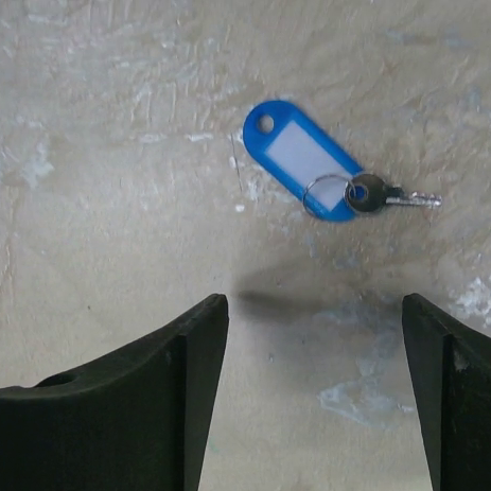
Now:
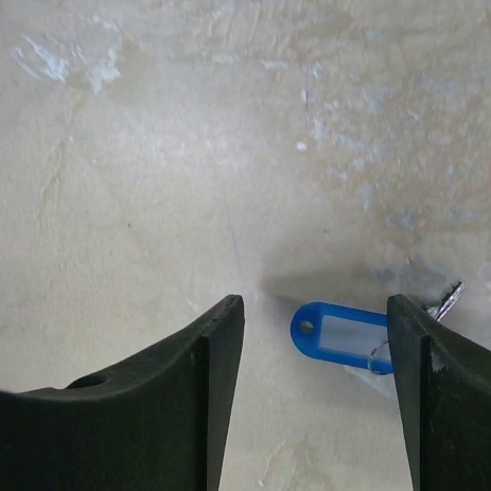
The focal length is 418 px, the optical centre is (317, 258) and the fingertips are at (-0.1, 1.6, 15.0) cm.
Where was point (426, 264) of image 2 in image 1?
[378, 297]
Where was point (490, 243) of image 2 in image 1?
[433, 268]
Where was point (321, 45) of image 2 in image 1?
[240, 112]
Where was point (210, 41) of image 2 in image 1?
[134, 125]
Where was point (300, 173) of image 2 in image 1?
[244, 233]
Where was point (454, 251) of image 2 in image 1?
[401, 282]
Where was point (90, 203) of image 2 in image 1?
[46, 292]
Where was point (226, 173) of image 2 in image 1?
[173, 244]
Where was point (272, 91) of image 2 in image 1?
[202, 162]
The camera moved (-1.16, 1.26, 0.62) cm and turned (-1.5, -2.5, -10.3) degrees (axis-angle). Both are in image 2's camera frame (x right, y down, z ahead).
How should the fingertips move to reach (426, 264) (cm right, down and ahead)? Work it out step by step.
In image 1: (378, 297)
Lens distortion: small
Without the rotation = (378, 297) rotated by (1.5, 2.5, 10.3) degrees = (389, 298)
Disparity in x = 389 - 426 = -37 px
Pixels from centre = 389 - 317 = 72 px
Depth = (focal length × move right - pixels from centre × move ahead) / disparity = (418 × (-1.16) - 72 × 0.62) / (-37) = (-484.88 - 44.64) / (-37) = -529.52 / (-37) = 14.3 cm
Right of the camera = (x - centre x) × depth / focal length = (426 - 317) × 14.3 / 418 = 3.7 cm
Down from the camera = (y - centre y) × depth / focal length = (264 - 258) × 14.3 / 418 = 0.2 cm
Offset = (right, down, depth) - fingertips = (3.7, 0.2, 14.3) - (-0.1, 1.6, 15.0) = (3.8, -1.4, -0.7) cm
Between the fingers? maybe
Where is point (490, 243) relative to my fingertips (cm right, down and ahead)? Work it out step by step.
In image 1: (433, 268)
Lens distortion: small
Without the rotation = (433, 268) rotated by (1.5, 2.5, 10.3) degrees = (450, 280)
Disparity in x = 450 - 490 = -40 px
Pixels from centre = 450 - 317 = 133 px
Depth = (focal length × move right - pixels from centre × move ahead) / disparity = (418 × (-1.16) - 133 × 0.62) / (-40) = (-484.88 - 82.46) / (-40) = -567.34 / (-40) = 14.2 cm
Right of the camera = (x - centre x) × depth / focal length = (490 - 317) × 14.2 / 418 = 5.9 cm
Down from the camera = (y - centre y) × depth / focal length = (243 - 258) × 14.2 / 418 = -0.5 cm
Offset = (right, down, depth) - fingertips = (5.9, -0.5, 14.2) - (-0.1, 1.6, 15.0) = (6.0, -2.1, -0.8) cm
Between the fingers? no
